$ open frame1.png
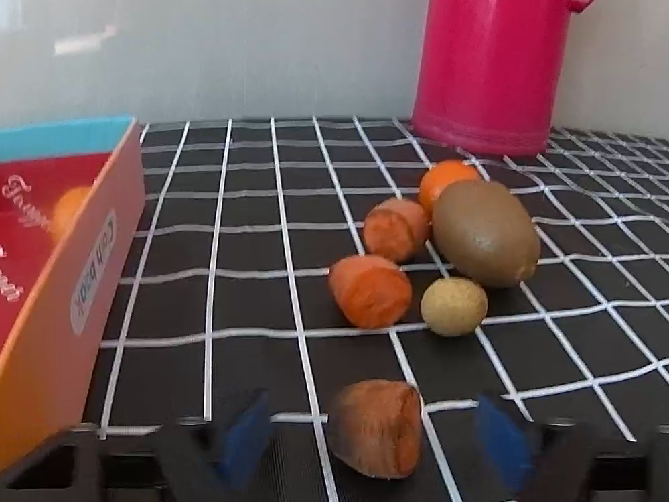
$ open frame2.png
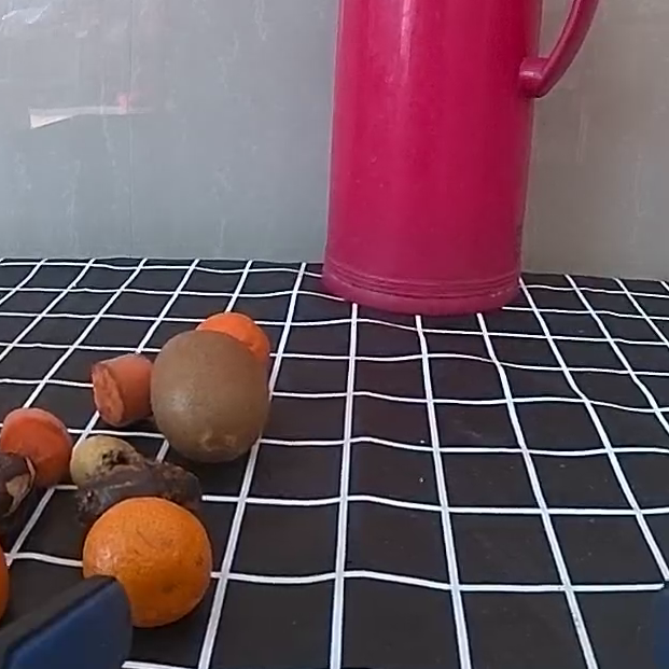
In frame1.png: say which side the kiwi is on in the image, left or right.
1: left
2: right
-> 2
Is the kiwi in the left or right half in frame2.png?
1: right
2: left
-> 2
